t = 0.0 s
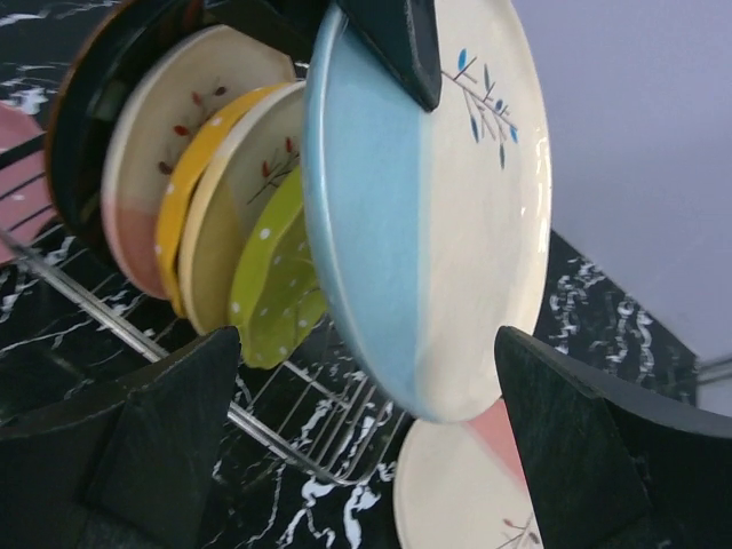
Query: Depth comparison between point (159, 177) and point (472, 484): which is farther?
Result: Point (472, 484)
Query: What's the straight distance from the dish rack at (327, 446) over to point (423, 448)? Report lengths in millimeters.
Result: Approximately 94 mm
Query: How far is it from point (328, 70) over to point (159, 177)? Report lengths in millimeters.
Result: Approximately 189 mm
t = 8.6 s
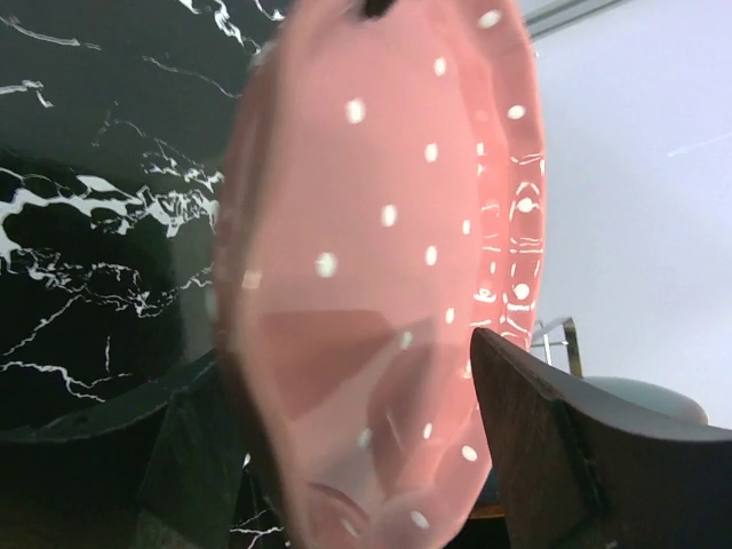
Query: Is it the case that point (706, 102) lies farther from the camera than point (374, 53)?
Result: Yes
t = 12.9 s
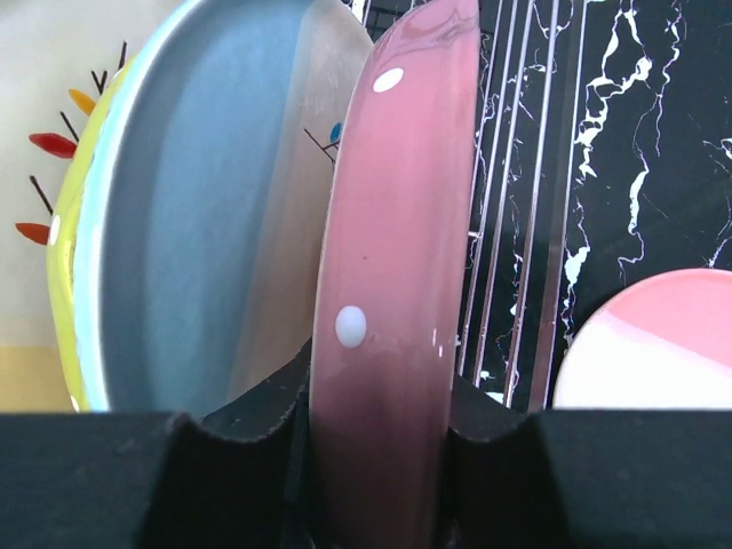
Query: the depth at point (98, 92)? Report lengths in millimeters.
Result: Approximately 146 mm
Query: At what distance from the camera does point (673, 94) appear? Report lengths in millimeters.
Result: Approximately 326 mm
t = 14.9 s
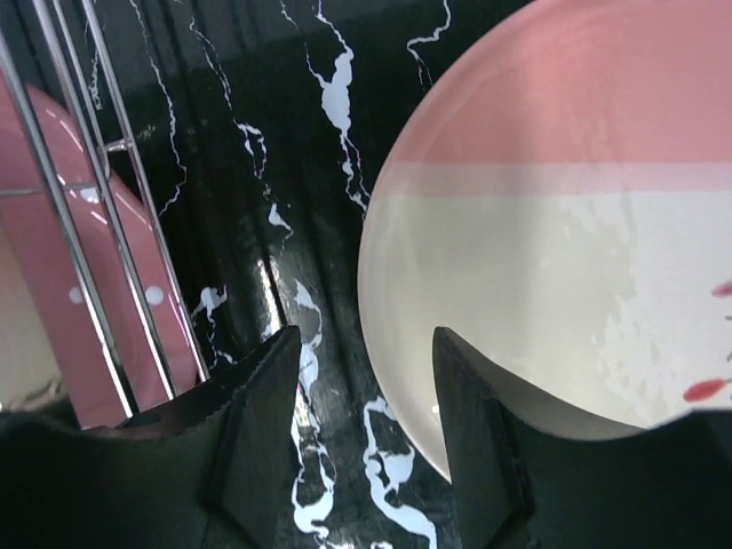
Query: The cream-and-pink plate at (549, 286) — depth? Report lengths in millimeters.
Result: Approximately 168 mm
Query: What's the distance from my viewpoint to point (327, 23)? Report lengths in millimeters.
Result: Approximately 164 mm
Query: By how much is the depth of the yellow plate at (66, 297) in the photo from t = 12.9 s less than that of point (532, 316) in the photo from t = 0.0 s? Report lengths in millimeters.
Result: 148 mm
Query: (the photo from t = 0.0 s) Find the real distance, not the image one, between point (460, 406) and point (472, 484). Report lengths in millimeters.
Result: Approximately 279 mm
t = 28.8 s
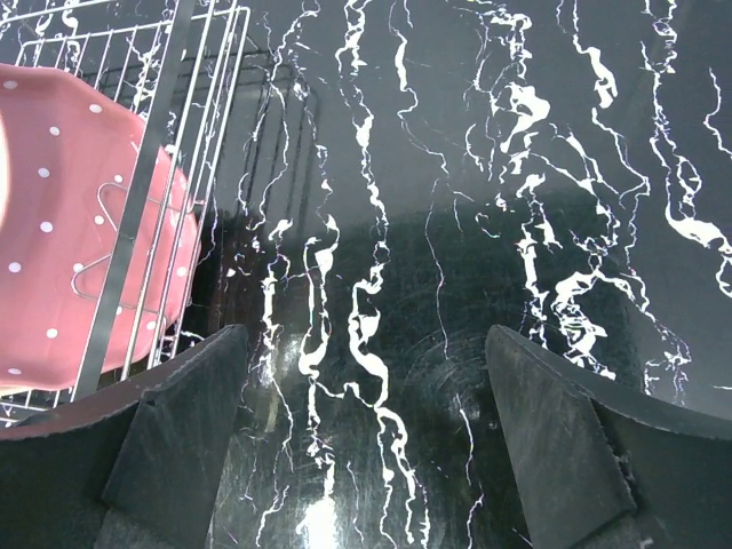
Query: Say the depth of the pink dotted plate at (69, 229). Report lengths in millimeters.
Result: Approximately 266 mm
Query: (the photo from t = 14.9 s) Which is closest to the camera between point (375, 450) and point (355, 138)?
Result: Point (355, 138)
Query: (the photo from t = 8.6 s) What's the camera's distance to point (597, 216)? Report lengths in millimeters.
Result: Approximately 646 mm
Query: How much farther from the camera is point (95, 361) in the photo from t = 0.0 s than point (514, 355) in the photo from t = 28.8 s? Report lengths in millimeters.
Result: 220 mm
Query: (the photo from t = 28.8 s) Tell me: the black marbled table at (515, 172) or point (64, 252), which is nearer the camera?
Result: Point (64, 252)
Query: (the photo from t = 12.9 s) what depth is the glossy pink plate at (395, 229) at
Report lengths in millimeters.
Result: Approximately 79 mm
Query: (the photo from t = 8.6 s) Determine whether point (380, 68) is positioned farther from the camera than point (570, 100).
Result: No
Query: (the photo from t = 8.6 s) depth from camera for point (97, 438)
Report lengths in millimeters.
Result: Approximately 60 mm
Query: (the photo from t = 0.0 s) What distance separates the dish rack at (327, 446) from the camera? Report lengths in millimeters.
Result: Approximately 390 mm
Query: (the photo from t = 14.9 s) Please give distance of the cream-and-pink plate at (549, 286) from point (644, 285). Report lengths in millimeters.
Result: Approximately 33 mm
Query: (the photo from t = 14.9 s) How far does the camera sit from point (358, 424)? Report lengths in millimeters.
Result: Approximately 195 mm
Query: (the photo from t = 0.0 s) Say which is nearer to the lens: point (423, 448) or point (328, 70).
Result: Point (328, 70)
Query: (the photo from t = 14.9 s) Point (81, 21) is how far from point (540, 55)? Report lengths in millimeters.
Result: Approximately 175 mm
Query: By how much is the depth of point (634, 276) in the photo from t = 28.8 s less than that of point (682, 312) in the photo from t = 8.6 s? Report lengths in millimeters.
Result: 313 mm
